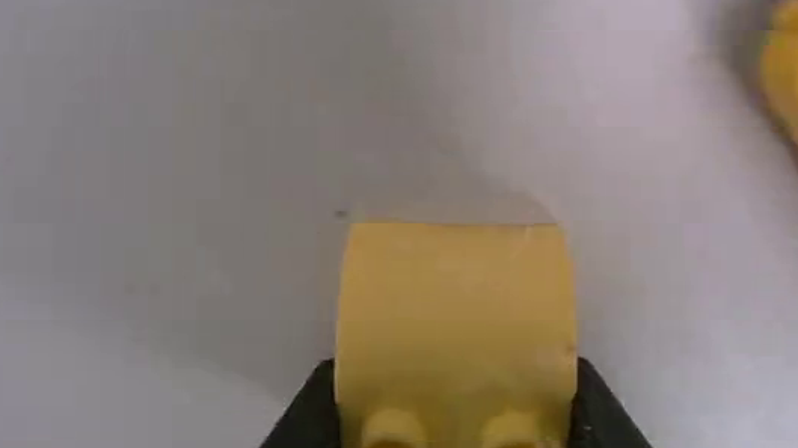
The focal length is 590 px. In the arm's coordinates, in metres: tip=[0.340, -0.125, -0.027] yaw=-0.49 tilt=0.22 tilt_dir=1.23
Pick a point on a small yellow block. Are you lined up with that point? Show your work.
Small yellow block: at (456, 296)
Going straight down, the gripper lands at: (453, 394)
Offset right in the picture: about 0.000 m
Offset up in the picture: about 0.024 m
Picture right, in the arm's axes = (cos(yaw), sin(yaw)) = (cos(-0.49), sin(-0.49)) = (0.882, -0.471)
Picture up, in the arm's axes = (-sin(yaw), cos(yaw)) = (0.471, 0.882)
Move = offset right * picture right + offset up * picture up = 0.000 * (0.882, -0.471) + 0.024 * (0.471, 0.882) = (0.011, 0.021) m
Goal = tip + move = (0.340, -0.125) + (0.011, 0.021) = (0.351, -0.104) m
Length of the move = sqrt(0.011^2 + 0.021^2) = 0.024 m
Lined up (within 0.02 m)? 0.024 >= 0.02, so no
